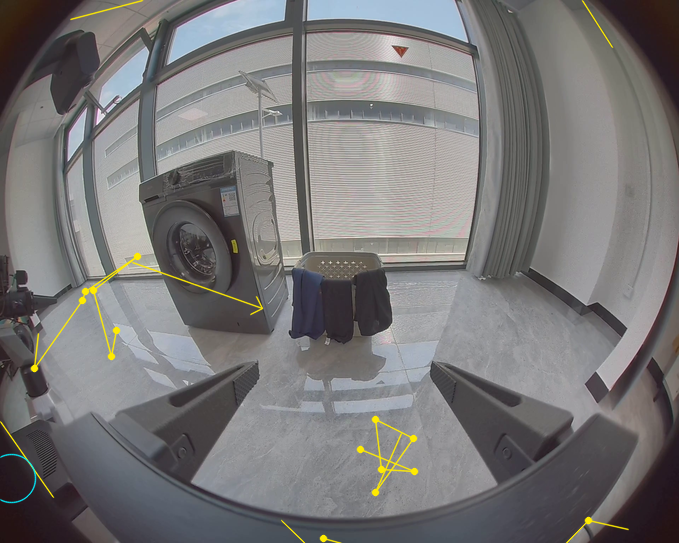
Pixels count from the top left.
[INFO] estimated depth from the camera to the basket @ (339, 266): 95.8 cm
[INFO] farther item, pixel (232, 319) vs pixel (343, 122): pixel (343, 122)
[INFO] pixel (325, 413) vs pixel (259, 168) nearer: pixel (325, 413)
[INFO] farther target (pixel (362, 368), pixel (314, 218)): pixel (314, 218)
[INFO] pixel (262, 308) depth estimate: 79.1 cm
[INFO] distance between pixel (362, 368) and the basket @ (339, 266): 50.8 cm
